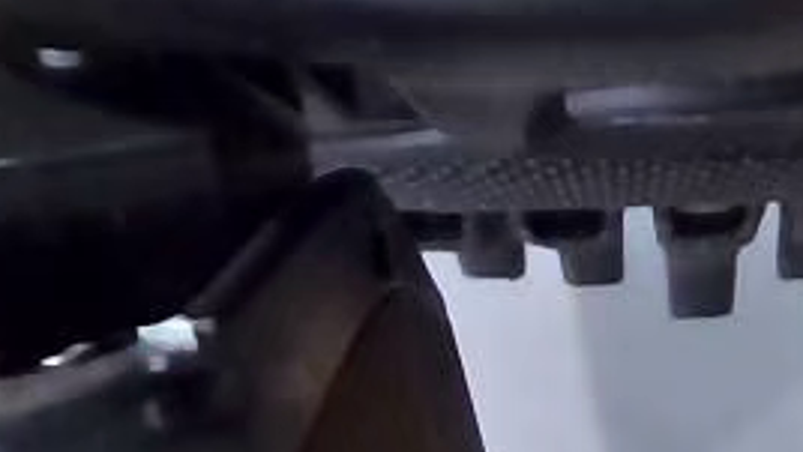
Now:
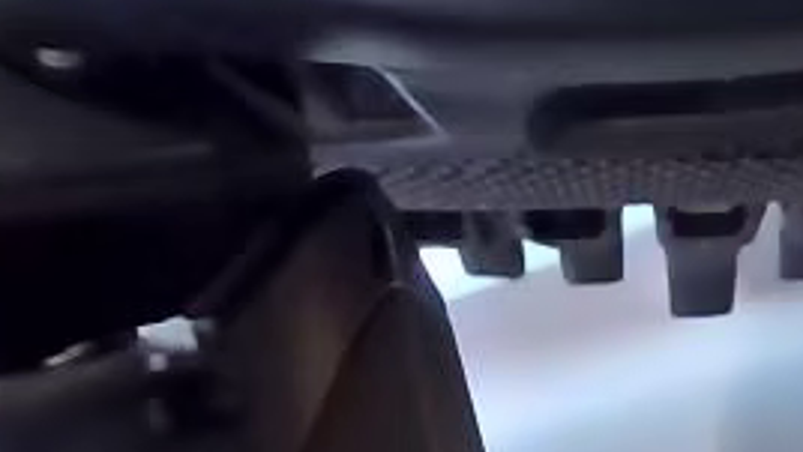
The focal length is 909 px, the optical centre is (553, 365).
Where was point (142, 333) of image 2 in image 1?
on the gripper
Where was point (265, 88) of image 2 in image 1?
on the gripper
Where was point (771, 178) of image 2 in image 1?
on the gripper
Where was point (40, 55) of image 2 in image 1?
on the gripper
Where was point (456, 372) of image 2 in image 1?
on the gripper
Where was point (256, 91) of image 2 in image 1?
on the gripper
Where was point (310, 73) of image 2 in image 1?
on the gripper
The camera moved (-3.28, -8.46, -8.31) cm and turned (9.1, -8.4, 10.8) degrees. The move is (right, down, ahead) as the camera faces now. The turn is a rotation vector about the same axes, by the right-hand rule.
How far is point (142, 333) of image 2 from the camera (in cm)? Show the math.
In image 1: it moves with the camera, so can't triangulate
Depth: about 5.3 cm
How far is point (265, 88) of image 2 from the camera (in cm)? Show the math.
In image 1: it moves with the camera, so can't triangulate
Depth: about 6.4 cm
